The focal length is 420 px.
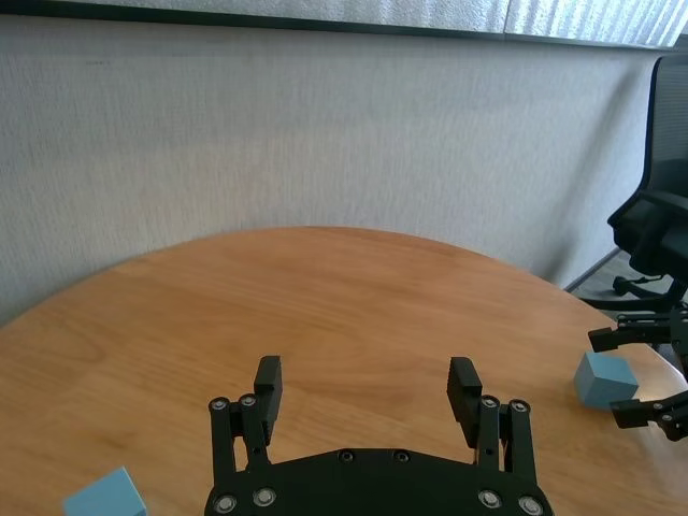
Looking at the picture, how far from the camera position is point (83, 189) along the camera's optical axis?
0.42 m

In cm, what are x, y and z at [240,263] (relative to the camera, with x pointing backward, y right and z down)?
(-48.1, -11.3, 0.2)

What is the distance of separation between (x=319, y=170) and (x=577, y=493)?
0.49 metres

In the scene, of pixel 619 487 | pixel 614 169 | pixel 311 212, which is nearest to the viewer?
pixel 619 487

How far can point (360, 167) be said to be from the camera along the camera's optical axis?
0.68 m

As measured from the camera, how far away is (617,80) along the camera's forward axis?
1.29 meters

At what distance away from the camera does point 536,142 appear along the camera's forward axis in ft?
3.55

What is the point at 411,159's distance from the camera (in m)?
0.76

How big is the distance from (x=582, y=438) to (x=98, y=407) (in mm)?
343

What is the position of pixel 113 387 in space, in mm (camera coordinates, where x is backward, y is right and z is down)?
(-313, -169, 94)

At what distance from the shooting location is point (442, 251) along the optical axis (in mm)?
537

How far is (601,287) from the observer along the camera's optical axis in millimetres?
1932

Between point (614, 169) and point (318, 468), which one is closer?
point (318, 468)

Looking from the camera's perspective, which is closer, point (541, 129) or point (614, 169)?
point (541, 129)

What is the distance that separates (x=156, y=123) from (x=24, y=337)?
0.24m

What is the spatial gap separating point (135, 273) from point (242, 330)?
160 mm

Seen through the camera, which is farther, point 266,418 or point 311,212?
point 311,212

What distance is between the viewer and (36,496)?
0.788 ft

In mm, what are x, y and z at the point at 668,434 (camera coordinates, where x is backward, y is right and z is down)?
(-268, 211, 110)

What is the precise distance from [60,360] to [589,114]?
1.44 metres

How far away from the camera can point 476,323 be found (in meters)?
0.41

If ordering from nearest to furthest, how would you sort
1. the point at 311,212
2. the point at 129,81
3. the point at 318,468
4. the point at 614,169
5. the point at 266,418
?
the point at 318,468, the point at 266,418, the point at 129,81, the point at 311,212, the point at 614,169

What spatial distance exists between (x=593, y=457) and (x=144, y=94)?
1.630ft
